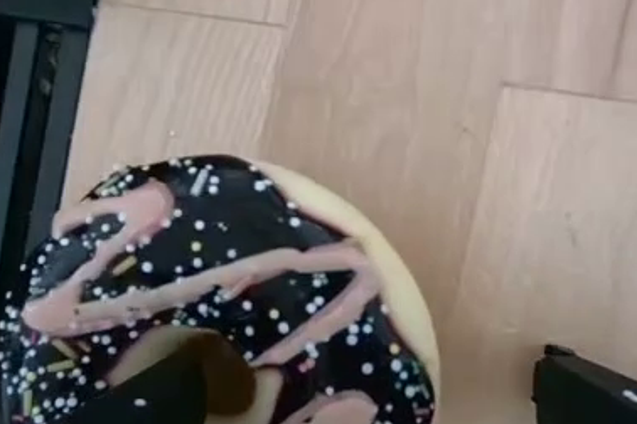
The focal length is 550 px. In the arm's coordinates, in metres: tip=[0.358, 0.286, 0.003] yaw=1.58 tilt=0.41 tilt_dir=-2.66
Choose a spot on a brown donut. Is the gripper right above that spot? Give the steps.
Brown donut: at (280, 332)
Where the gripper would land: (369, 364)
Gap right in the picture ≈ -0.013 m
Gap up in the picture ≈ 0.008 m
Picture right, in the arm's axes = (cos(yaw), sin(yaw)) = (cos(1.58), sin(1.58)) = (-0.009, 1.000)
Picture up, in the arm's axes = (-sin(yaw), cos(yaw)) = (-1.000, -0.009)
Move = gap right × picture right + gap up × picture up = -0.013 × (-0.009, 1.000) + 0.008 × (-1.000, -0.009) = (-0.008, -0.013) m
New position = tip + move = (0.358, 0.286) + (-0.008, -0.013) = (0.350, 0.273) m
Length of the move = √((-0.008)² + (-0.013)²) = 0.015 m
Lined up (within 0.02 m)? 0.015 < 0.02, so yes
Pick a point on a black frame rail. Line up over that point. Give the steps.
Black frame rail: at (4, 256)
Where the gripper would land: (369, 364)
Gap right in the picture ≈ -0.089 m
Gap up in the picture ≈ 0.022 m
Picture right, in the arm's axes = (cos(yaw), sin(yaw)) = (cos(1.58), sin(1.58)) = (-0.009, 1.000)
Picture up, in the arm's axes = (-sin(yaw), cos(yaw)) = (-1.000, -0.009)
Move = gap right × picture right + gap up × picture up = -0.089 × (-0.009, 1.000) + 0.022 × (-1.000, -0.009) = (-0.021, -0.089) m
New position = tip + move = (0.358, 0.286) + (-0.021, -0.089) = (0.337, 0.197) m
Length of the move = √((-0.021)² + (-0.089)²) = 0.091 m
Lined up already (within 0.02 m)? 0.091 ≥ 0.02, so no
